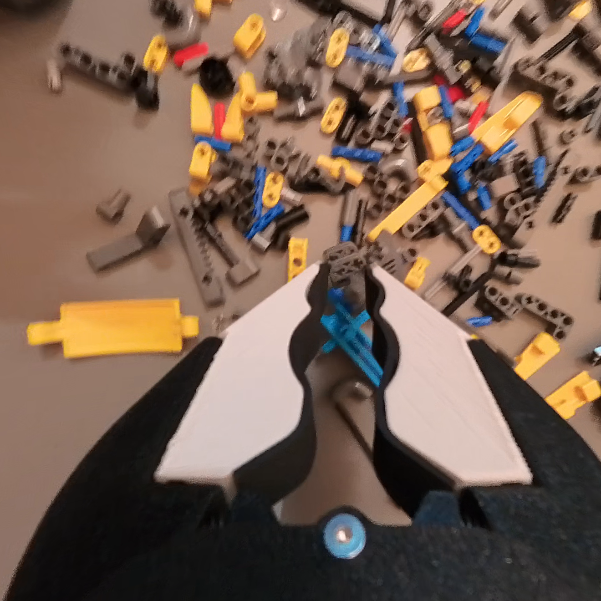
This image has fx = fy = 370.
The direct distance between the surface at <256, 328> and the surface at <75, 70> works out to 16 centimeters.
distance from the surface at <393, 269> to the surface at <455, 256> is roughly 3 centimeters
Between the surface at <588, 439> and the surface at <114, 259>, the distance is 26 centimeters.
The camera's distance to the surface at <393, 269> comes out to 18 centimeters.
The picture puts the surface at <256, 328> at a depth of 10 centimeters.
